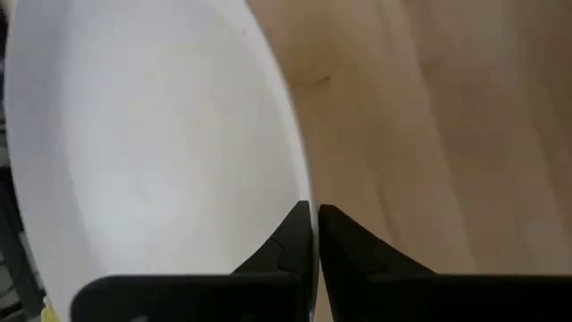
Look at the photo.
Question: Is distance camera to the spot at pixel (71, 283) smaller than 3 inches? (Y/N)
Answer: N.

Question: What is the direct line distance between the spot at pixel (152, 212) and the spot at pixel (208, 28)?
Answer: Looks like 4.6 inches.

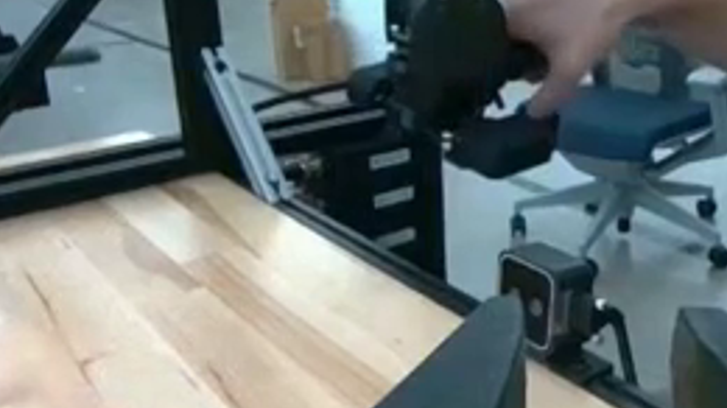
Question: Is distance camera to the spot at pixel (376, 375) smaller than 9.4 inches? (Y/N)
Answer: N.

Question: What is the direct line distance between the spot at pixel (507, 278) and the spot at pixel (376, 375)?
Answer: Looks like 3.4 inches.

